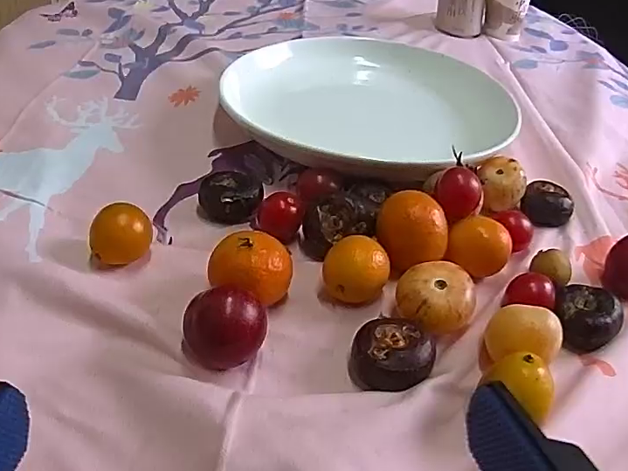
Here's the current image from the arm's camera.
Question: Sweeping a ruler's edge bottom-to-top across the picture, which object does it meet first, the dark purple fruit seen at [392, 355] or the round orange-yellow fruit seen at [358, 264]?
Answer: the dark purple fruit

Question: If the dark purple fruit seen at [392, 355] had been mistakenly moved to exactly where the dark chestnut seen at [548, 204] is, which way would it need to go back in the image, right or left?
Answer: left

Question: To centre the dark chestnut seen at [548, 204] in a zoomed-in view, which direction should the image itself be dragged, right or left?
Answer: left

